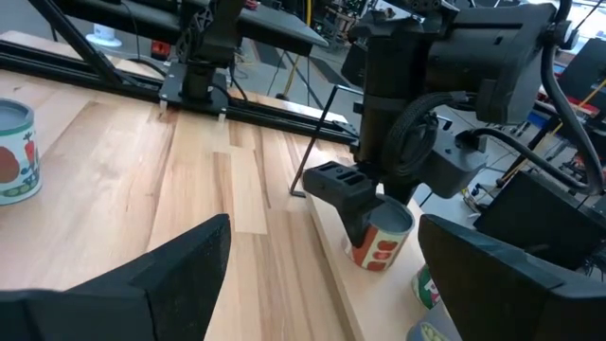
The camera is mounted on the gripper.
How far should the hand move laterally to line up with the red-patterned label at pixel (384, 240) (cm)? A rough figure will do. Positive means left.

-7

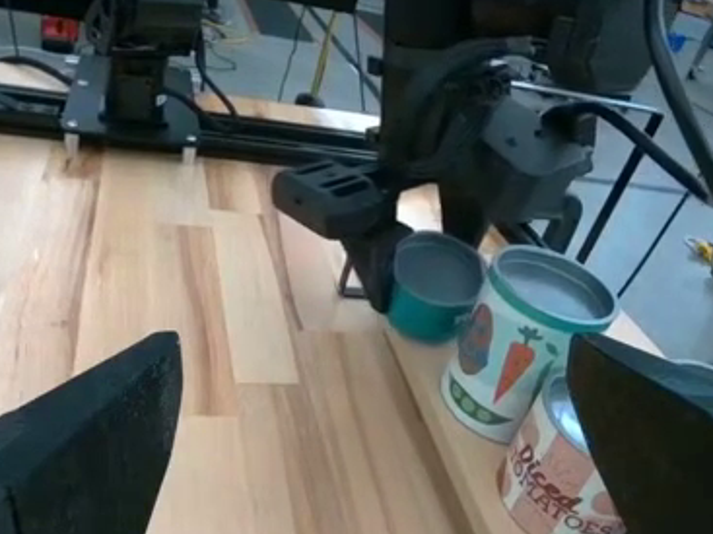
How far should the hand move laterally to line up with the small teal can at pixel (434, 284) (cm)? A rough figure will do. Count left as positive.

-5

